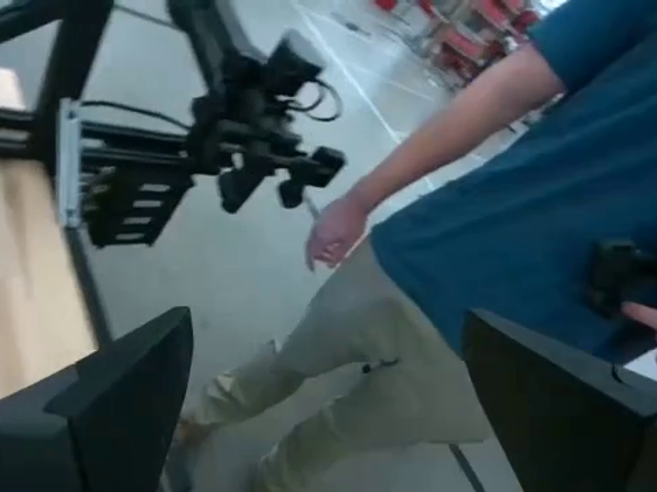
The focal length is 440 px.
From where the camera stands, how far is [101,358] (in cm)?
7.3

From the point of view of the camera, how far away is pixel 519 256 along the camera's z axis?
0.519 meters

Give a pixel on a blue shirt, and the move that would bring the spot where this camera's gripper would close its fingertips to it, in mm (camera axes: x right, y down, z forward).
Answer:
(615, 151), offset (281, -114, 351)

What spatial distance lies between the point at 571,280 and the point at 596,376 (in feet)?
1.554

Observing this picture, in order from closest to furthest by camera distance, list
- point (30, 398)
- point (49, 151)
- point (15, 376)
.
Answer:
point (30, 398), point (15, 376), point (49, 151)

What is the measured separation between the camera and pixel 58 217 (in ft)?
1.675

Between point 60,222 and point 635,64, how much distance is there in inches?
25.40

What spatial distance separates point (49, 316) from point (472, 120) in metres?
0.542

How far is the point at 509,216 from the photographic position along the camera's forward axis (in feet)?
1.715

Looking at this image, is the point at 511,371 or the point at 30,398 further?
the point at 511,371

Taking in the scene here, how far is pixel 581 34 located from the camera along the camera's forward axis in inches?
19.71

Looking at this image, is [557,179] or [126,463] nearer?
[126,463]

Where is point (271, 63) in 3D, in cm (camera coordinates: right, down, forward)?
(-7.4, -23.4, 56.4)

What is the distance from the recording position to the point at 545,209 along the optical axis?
19.69 inches

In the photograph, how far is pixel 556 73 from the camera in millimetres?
520

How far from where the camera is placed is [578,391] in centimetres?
7.2

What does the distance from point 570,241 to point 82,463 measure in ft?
1.707

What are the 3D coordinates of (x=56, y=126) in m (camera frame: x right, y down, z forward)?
(-0.331, -0.146, 0.512)
